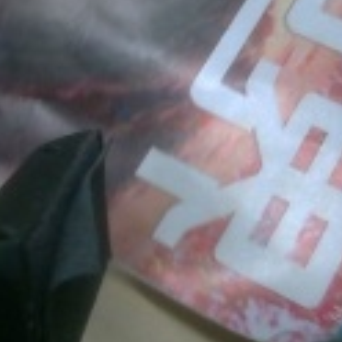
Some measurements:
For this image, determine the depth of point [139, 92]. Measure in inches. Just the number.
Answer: 4.2
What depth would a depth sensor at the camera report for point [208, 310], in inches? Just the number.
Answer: 4.2
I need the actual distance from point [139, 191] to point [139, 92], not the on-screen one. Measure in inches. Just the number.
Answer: 0.8
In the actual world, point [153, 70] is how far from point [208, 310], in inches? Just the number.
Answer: 1.7
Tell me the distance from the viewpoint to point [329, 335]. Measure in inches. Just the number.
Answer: 4.0
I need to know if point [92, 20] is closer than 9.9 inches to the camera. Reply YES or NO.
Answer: YES.
